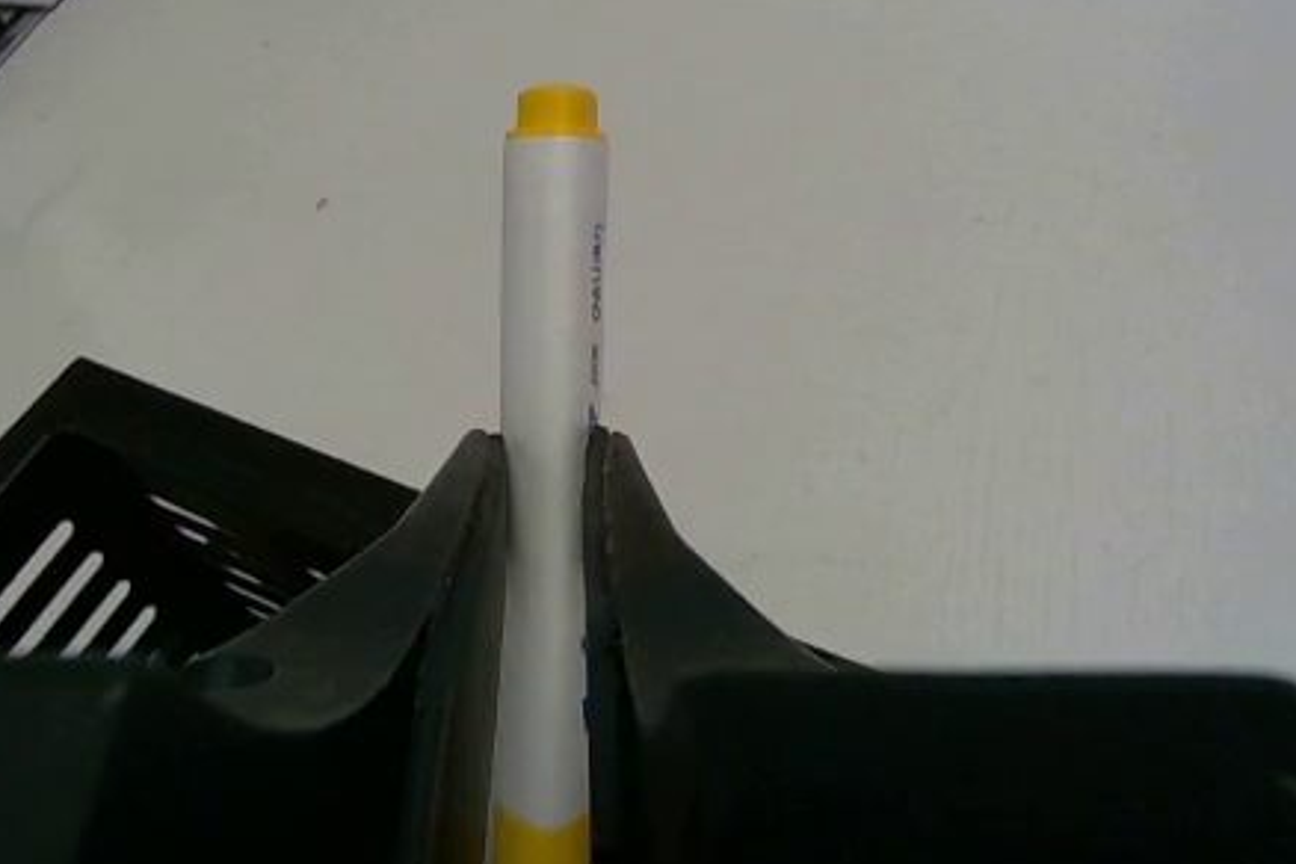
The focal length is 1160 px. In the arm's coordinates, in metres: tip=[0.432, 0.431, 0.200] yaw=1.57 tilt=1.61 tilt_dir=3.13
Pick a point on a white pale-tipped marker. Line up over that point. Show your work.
White pale-tipped marker: at (557, 152)
Where the gripper would land: (552, 462)
Offset right in the image ≈ 0.005 m
Offset up in the image ≈ 0.025 m
Image right, in the arm's axes = (cos(yaw), sin(yaw)) = (cos(1.57), sin(1.57)) = (0.001, 1.000)
Image up, in the arm's axes = (-sin(yaw), cos(yaw)) = (-1.000, 0.001)
Move = offset right × image right + offset up × image up = 0.005 × (0.001, 1.000) + 0.025 × (-1.000, 0.001) = (-0.025, 0.005) m
New position = tip + move = (0.432, 0.431) + (-0.025, 0.005) = (0.407, 0.436) m
Length of the move = √((-0.025)² + 0.005²) = 0.025 m
Lined up already (within 0.02 m)? 0.025 ≥ 0.02, so no
